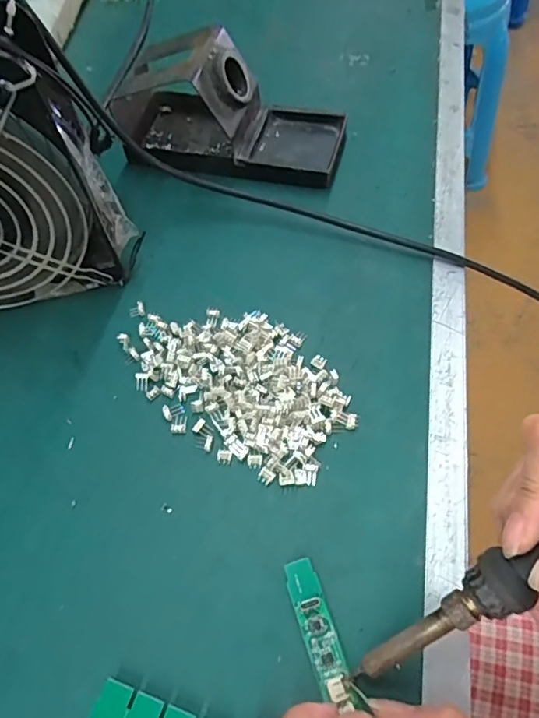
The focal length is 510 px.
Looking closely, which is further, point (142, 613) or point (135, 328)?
point (135, 328)

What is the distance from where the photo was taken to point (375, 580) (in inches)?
9.22

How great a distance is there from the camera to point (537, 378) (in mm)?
1167

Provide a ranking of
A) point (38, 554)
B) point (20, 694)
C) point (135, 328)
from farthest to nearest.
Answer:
point (135, 328) > point (38, 554) > point (20, 694)

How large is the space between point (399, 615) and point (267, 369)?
136mm

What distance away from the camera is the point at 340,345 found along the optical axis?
0.981ft

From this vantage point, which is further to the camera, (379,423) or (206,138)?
(206,138)

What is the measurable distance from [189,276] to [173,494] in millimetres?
142

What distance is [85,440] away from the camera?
0.280m

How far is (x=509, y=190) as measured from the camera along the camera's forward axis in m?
1.452

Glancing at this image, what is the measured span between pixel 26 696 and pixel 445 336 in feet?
0.890

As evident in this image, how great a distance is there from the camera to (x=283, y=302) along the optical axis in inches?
12.45

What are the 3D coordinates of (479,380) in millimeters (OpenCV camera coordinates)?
(486, 50, 1186)

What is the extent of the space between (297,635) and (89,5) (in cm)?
63.1

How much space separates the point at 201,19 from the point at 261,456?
47.7 centimetres

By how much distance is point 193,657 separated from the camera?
22.4 centimetres

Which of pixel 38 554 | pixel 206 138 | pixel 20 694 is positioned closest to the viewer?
pixel 20 694

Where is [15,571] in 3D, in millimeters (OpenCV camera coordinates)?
(-122, 102, 246)

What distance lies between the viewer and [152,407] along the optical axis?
0.287m

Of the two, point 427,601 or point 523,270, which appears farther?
point 523,270

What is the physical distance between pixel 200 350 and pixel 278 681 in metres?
0.168

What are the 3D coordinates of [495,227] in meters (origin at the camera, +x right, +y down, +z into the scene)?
(0.622, -0.363, 1.408)

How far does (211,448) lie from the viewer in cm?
27.0
